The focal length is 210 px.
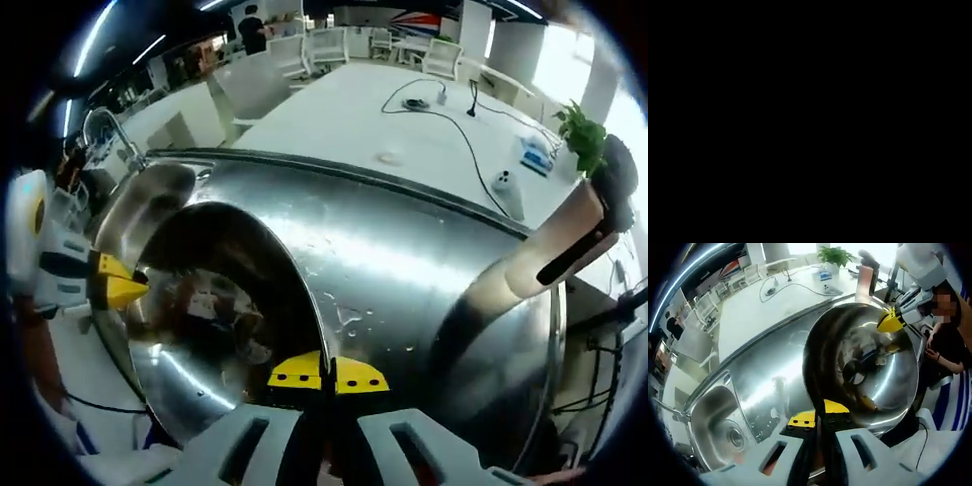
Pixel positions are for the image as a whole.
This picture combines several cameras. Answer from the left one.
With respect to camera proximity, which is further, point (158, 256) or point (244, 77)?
point (244, 77)

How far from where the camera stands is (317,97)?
605mm

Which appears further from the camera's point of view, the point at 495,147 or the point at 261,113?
the point at 261,113

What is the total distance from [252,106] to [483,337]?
136.3cm

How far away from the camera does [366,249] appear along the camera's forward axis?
0.259 meters

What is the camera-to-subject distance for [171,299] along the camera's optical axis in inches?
5.77

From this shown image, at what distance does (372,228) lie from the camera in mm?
274

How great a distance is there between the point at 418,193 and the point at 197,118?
2.041 meters

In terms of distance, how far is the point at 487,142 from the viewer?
0.465 meters

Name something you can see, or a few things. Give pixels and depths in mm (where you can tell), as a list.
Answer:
- bowl [218,324]: 153 mm
- faucet [121,138]
- sink [151,197]
- potted plant [585,130]
- white table [395,131]: 468 mm

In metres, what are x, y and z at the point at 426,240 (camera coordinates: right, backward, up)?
(0.119, -0.261, 0.013)

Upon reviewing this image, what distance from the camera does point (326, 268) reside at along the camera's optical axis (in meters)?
0.250

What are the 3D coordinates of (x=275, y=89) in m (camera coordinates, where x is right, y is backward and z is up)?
(-0.364, -1.031, 1.011)

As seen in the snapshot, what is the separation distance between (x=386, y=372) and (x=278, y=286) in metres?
0.144

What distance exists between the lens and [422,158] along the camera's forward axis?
1.352 feet

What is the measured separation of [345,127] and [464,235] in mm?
401

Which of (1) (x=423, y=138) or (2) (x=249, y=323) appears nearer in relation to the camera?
(2) (x=249, y=323)

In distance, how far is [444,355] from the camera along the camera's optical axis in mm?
191
